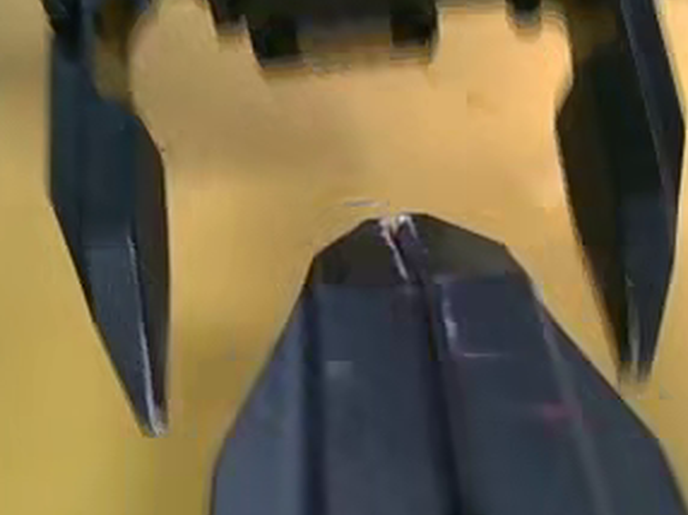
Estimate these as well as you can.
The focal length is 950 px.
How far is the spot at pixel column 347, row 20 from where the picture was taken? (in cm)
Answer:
The spot at pixel column 347, row 20 sits about 17 centimetres away.
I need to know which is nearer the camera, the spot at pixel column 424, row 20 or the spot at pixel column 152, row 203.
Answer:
the spot at pixel column 152, row 203
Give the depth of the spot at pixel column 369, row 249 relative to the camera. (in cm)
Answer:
Looks like 9 centimetres.
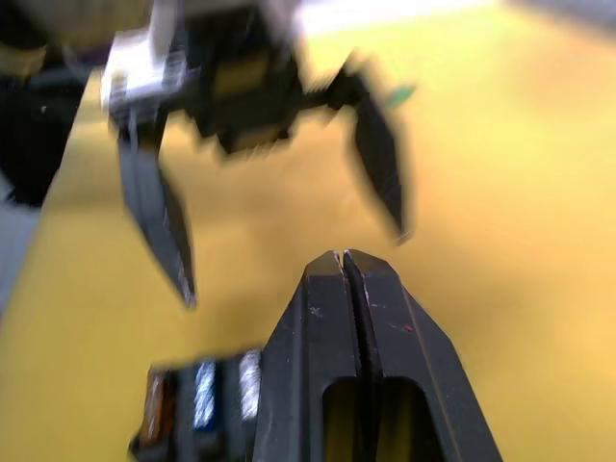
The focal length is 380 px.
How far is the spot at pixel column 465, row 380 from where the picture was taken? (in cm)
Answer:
The spot at pixel column 465, row 380 sits about 6 centimetres away.
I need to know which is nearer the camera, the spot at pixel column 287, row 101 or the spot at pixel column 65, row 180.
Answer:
the spot at pixel column 287, row 101
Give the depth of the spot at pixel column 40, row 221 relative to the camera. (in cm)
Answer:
Looks like 25 centimetres.
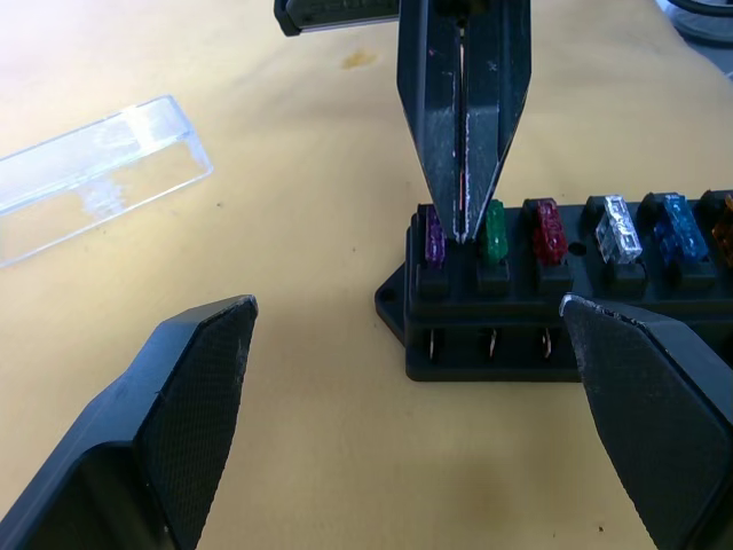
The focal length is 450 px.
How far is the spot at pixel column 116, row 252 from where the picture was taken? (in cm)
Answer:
The spot at pixel column 116, row 252 sits about 19 centimetres away.
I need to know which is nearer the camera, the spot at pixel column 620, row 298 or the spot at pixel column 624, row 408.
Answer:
the spot at pixel column 624, row 408
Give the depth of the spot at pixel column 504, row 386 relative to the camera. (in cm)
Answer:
Looks like 13 centimetres.
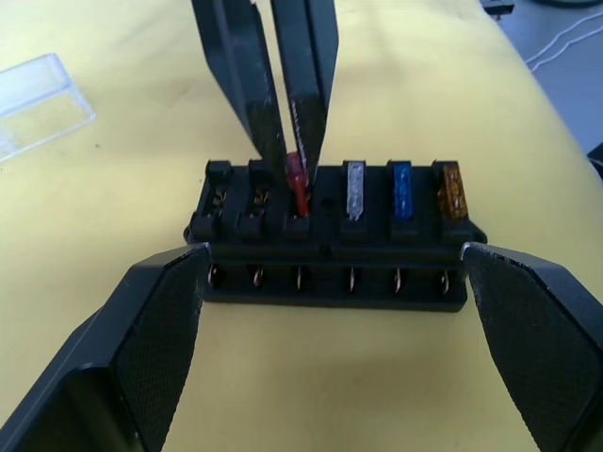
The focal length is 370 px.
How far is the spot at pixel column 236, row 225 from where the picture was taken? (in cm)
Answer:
The spot at pixel column 236, row 225 sits about 12 centimetres away.
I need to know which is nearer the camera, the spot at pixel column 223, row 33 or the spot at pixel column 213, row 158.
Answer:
the spot at pixel column 223, row 33
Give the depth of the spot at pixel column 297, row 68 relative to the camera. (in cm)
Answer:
Looks like 9 centimetres.
